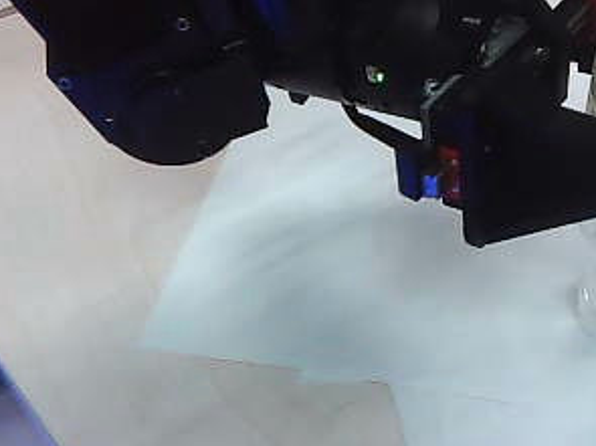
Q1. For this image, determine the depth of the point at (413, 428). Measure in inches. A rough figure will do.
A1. 15 inches.

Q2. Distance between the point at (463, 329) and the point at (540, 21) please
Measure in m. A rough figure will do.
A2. 0.14 metres.

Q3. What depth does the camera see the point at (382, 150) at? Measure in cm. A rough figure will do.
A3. 50 centimetres.

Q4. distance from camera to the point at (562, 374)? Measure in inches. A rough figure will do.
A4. 15 inches.

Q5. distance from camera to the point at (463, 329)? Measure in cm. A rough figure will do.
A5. 41 centimetres.

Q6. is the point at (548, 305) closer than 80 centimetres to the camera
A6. Yes.

